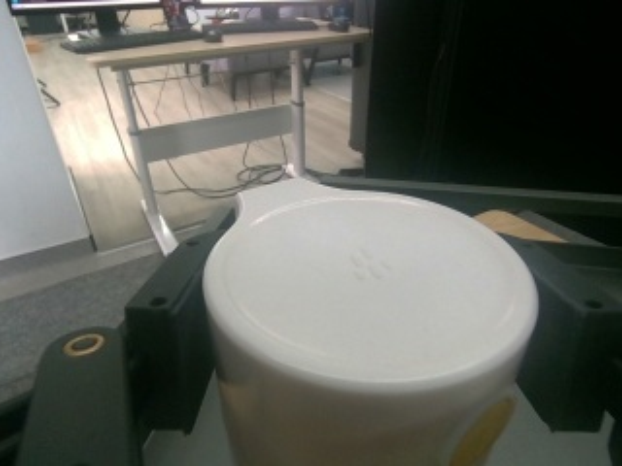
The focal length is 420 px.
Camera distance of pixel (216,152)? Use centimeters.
257.1
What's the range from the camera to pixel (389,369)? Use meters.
0.060
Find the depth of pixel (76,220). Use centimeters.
163.6
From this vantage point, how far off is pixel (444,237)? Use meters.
0.088
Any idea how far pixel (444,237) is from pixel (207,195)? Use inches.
82.5
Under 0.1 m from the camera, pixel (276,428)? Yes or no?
yes
